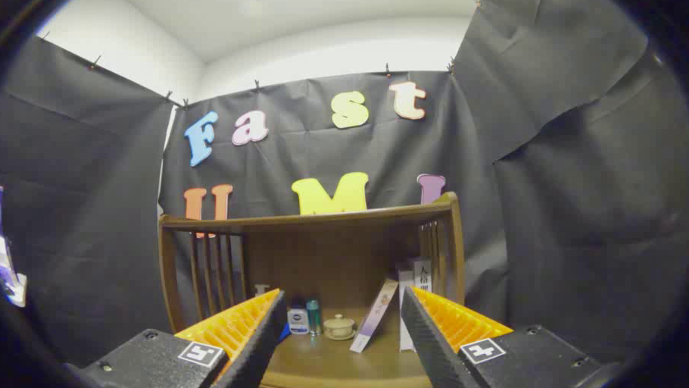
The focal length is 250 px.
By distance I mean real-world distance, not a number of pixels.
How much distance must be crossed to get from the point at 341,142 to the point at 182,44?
7.720 ft

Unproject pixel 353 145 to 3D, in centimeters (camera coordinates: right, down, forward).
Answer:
(4.0, -25.6, 111.4)

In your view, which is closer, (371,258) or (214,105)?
(371,258)

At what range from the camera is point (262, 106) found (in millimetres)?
1232

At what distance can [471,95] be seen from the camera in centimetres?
105.8

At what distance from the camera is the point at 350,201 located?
1041 millimetres

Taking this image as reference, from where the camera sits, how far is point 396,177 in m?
1.073

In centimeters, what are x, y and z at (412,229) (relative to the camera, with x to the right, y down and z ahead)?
(18.8, 11.4, 66.3)

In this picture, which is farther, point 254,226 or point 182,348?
point 254,226

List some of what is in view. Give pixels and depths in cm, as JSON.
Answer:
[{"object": "small cream lidded bowl", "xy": [339, 327], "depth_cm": 55.5}, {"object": "small white bottle", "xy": [298, 320], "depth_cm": 61.2}, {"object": "slim book", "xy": [375, 316], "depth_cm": 48.4}, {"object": "brown wooden cabinet", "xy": [312, 251], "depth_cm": 69.0}]

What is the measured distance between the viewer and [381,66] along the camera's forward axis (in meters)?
1.327

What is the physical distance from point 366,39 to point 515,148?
1628 mm

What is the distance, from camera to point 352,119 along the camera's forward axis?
1152 mm

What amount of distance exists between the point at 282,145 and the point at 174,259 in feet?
2.768

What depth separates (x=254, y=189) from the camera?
1.110 m

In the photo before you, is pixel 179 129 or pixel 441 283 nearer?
pixel 441 283

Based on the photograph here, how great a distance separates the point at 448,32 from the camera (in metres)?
1.573

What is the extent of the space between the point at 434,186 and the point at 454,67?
85.5 cm
